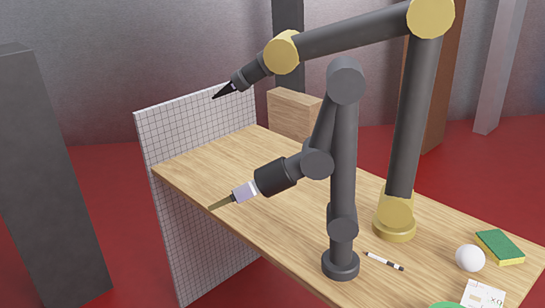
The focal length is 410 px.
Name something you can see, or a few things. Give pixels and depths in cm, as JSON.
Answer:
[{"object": "sponge", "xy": [499, 247], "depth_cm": 103.6}, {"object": "pencil", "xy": [384, 260], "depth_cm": 103.9}, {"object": "ball", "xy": [470, 258], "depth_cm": 97.0}]

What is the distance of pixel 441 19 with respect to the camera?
816 millimetres

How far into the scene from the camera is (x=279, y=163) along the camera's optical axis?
2.958 feet

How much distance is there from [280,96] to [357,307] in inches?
71.23

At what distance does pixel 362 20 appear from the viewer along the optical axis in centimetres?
91.3

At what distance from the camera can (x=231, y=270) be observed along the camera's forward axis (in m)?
2.069

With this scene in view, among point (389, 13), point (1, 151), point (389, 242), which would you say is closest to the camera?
point (389, 13)

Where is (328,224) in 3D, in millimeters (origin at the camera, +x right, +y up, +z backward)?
(126, -160, -922)

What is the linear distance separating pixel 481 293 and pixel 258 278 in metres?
1.310

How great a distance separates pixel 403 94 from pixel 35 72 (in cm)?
131.5

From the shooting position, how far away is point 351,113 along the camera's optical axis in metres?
0.801

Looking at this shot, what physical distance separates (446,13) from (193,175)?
0.986m

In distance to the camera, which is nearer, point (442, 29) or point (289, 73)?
point (442, 29)

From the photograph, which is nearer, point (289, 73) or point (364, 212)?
point (364, 212)

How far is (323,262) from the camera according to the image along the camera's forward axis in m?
1.012

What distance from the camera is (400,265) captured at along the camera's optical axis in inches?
40.78

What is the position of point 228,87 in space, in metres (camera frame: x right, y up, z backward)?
(-0.118, 0.179, -1.092)

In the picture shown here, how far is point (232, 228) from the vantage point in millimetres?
1206
